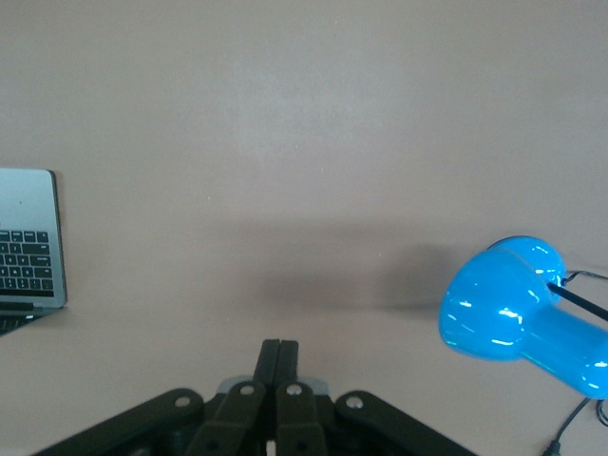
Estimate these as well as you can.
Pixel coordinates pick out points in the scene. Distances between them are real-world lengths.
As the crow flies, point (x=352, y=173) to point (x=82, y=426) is 61.4cm.
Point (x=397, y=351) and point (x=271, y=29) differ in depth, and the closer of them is point (x=271, y=29).
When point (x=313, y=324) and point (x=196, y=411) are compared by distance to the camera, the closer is point (x=196, y=411).
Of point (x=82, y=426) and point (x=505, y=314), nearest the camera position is point (x=505, y=314).
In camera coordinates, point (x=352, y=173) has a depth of 53.5cm.
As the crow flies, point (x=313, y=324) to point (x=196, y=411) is 48.3cm.
